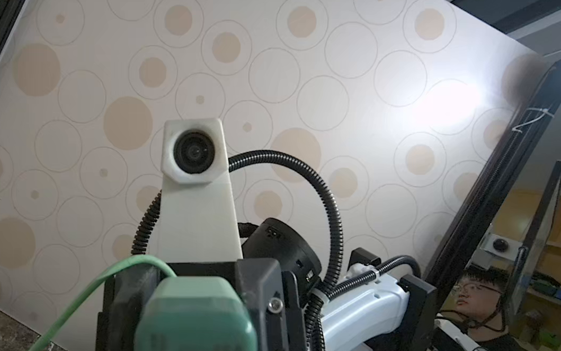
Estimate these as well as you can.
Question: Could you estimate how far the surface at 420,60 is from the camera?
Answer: 81.9 cm

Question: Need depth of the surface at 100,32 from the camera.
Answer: 68.3 cm

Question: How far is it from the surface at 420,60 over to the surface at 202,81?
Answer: 44.1 cm

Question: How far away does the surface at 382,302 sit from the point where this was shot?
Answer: 40.6 cm

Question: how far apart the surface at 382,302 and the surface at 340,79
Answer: 49.0 cm

